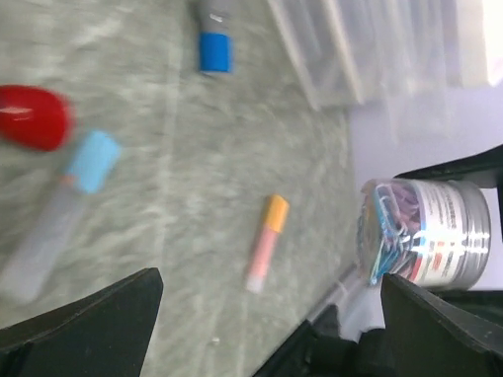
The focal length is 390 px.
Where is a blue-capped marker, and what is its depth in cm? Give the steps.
Location: (24, 275)
Edge pixels: (10, 298), (110, 137)
Apparent size = sqrt((110 - 10)^2 + (298 - 137)^2) = 190 px
Actual size ≈ 11.7 cm
Distance = focal length * actual size / apparent size = 390 * 11.7 / 190 = 24.0 cm
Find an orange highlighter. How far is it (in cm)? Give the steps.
Location: (274, 220)
Edge pixels: (254, 292), (280, 196)
Apparent size = sqrt((280 - 254)^2 + (292 - 196)^2) = 99 px
Actual size ≈ 11.6 cm
Distance = focal length * actual size / apparent size = 390 * 11.6 / 99 = 45.7 cm
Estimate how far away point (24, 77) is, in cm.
22.6
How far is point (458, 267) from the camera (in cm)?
18.7
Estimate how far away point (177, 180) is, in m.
0.334
